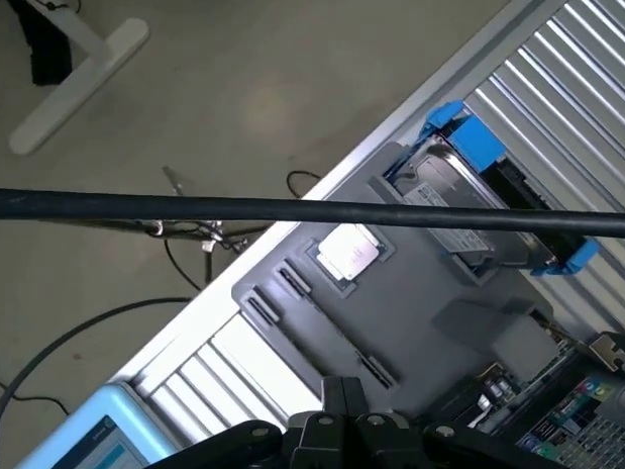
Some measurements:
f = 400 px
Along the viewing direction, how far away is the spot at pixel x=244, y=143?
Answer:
1.26 m
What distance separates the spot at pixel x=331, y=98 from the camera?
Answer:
1.27 m
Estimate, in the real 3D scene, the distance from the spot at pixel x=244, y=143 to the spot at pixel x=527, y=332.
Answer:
1.15 m
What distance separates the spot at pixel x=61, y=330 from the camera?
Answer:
1.22 m
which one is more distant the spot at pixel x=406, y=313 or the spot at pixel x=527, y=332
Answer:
the spot at pixel x=406, y=313
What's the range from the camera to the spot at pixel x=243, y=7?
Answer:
1.30 m
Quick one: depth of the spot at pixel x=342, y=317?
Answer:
0.36 m
